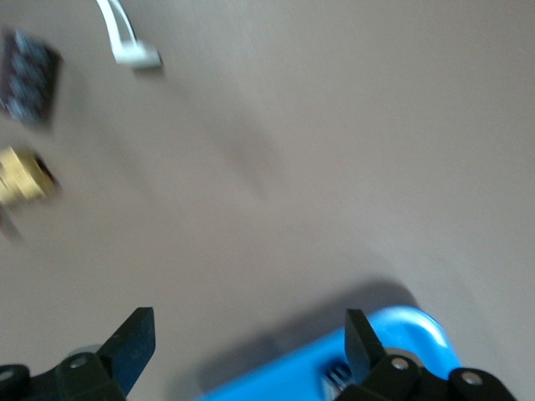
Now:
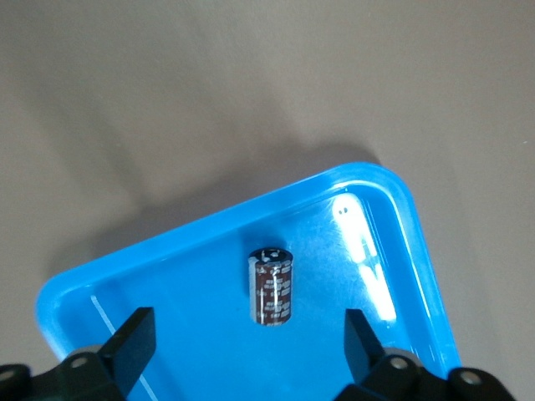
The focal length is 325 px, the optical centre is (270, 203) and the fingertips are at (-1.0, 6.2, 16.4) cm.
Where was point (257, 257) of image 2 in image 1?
[327, 375]
